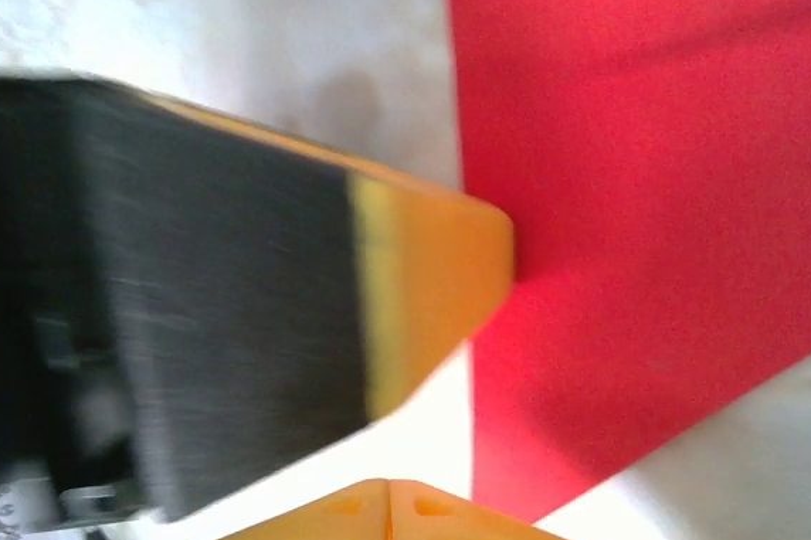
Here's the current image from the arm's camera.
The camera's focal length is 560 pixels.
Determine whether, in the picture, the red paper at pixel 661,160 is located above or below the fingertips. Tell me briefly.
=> The red paper at pixel 661,160 appears above the fingertips in the picture.
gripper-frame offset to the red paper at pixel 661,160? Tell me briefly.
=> 39 millimeters right, 55 millimeters up and 11 millimeters forward to reach the red paper at pixel 661,160.
